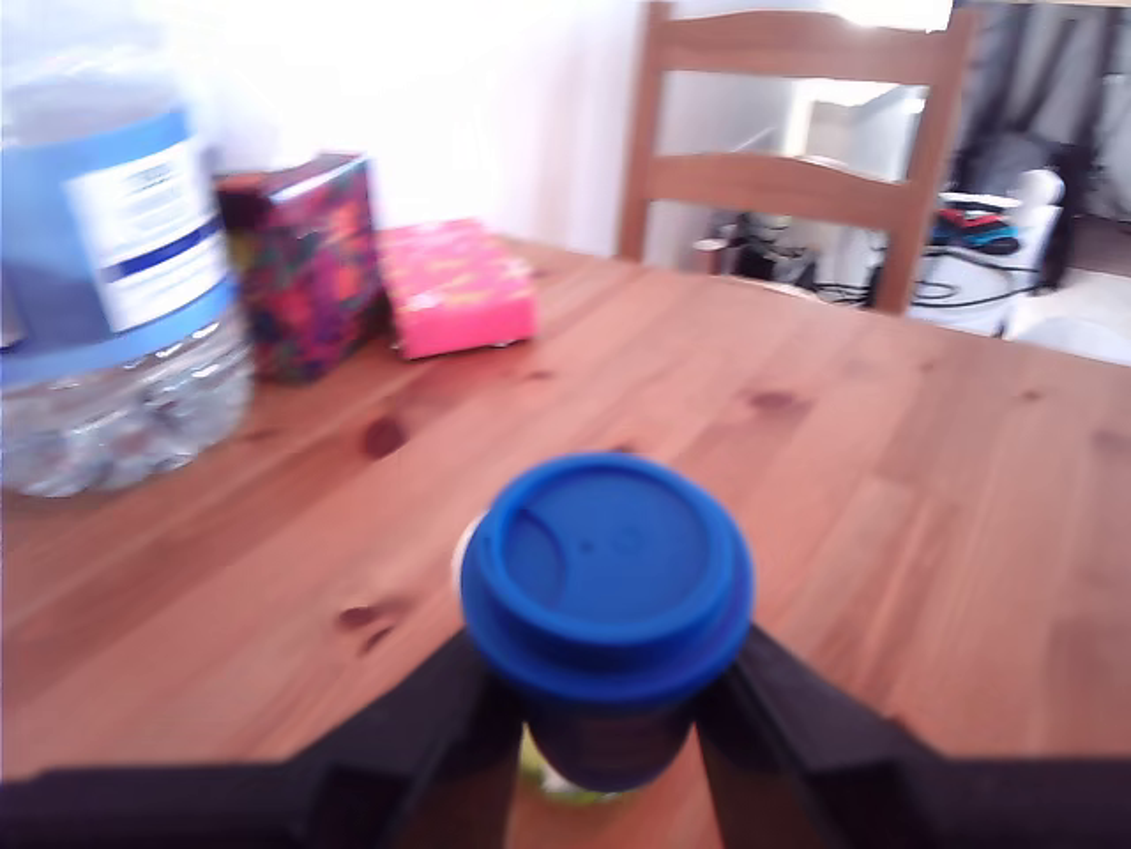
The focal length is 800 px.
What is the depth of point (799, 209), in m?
0.827
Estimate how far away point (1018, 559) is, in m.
0.360
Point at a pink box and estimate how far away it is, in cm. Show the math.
Location: (462, 296)
Edge pixels: (389, 296), (528, 273)
Size in pixels = sqrt((528 - 389)**2 + (296 - 273)**2) = 141 px
Real size ~ 9.7 cm
Depth = focal length * real size / size in pixels = 800 * 9.7 / 141 = 55.0 cm
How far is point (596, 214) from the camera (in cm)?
100.2
